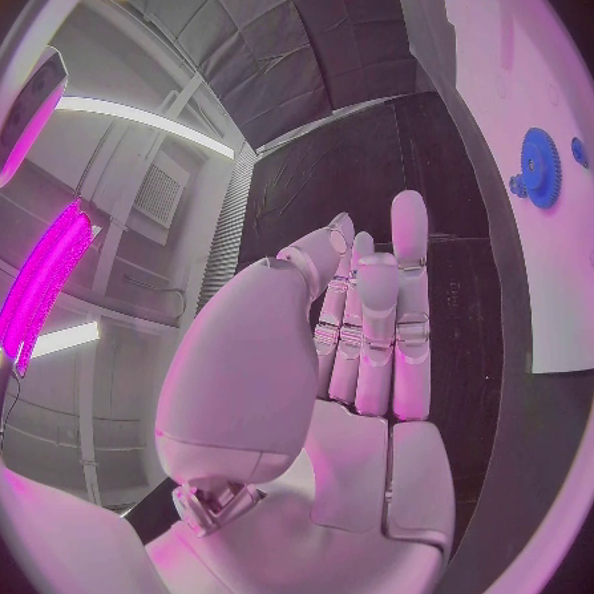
depth at the spot at x=138, y=388 (m) = 1.23
measured depth of the spot at x=219, y=251 (m) = 1.29
less depth (the spot at x=209, y=124 vs the spot at x=295, y=217) = spot at x=295, y=217
lens-to-spot at x=351, y=198 distance (m) = 0.80
